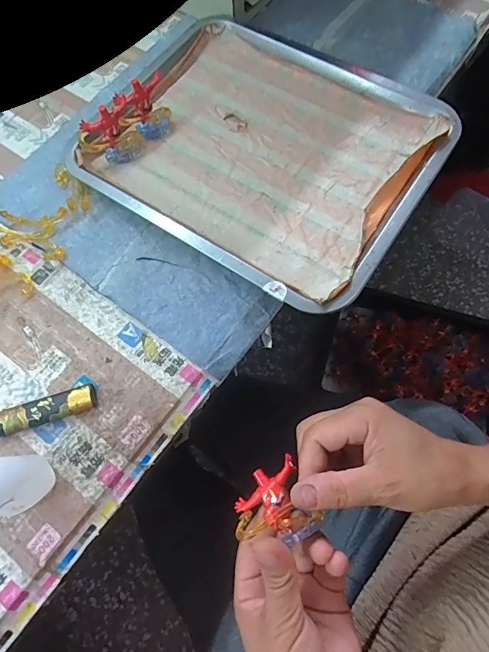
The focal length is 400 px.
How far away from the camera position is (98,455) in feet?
0.987

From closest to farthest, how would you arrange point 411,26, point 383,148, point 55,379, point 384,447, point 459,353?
point 384,447 → point 55,379 → point 383,148 → point 411,26 → point 459,353

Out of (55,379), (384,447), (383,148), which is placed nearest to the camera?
(384,447)

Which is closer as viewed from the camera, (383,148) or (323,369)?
(383,148)

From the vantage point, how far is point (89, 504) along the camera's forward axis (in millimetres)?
289

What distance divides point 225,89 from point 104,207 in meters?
0.187

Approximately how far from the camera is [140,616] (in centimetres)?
86.3

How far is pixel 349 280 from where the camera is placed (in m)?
0.318

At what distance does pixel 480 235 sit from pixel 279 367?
69.6 centimetres

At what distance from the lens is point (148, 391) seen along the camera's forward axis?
0.318 m

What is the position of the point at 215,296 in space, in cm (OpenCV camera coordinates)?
(-2.5, -2.6, 34.4)

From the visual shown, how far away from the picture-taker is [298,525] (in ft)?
0.857

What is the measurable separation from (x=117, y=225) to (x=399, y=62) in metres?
0.354

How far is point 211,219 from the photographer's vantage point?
0.370 meters

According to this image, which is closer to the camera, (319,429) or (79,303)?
(319,429)

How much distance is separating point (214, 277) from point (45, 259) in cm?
15.5

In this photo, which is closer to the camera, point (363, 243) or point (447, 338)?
point (363, 243)

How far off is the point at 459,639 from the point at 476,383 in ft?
2.667

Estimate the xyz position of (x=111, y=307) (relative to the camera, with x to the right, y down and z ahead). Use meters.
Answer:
(-0.114, -0.016, 0.344)

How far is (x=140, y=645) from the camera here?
0.843 m

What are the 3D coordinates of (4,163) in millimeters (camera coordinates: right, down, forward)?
(-243, -165, 407)

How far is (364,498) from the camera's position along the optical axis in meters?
0.242

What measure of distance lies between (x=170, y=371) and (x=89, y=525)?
0.124 metres
